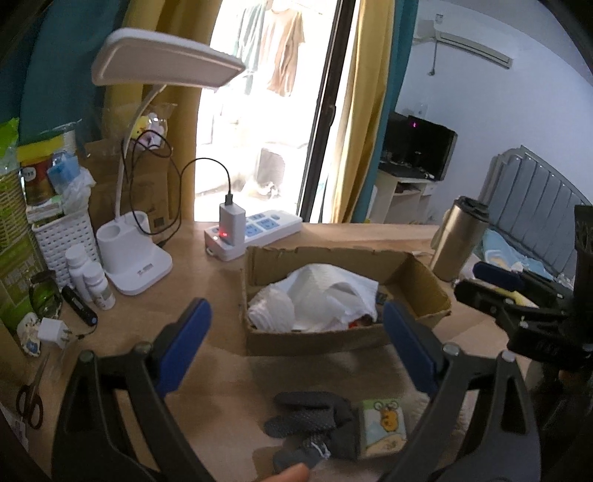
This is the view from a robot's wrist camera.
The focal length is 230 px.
**Question:** Of the statements the power strip is nearer or the dark glove is nearer, regarding closeness to the lens, which one holds?
**Answer:** the dark glove is nearer

**Question:** If the gripper always grabs whichever remaining object is closest to the camera, would it grab the dark glove later than the charger plug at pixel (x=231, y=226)?
**Answer:** no

**Question:** If a tool must reach the dark glove from the side not facing the charger plug, is that left or right, from the camera's view?
**Answer:** right

**Question:** Excluding the object nearer the left edge of the view, which one remains, the dark glove or the charger plug?
**Answer:** the dark glove

**Question:** Treating the picture as a map oriented with north at the top, which is further south: the charger plug or the dark glove?
**Answer:** the dark glove

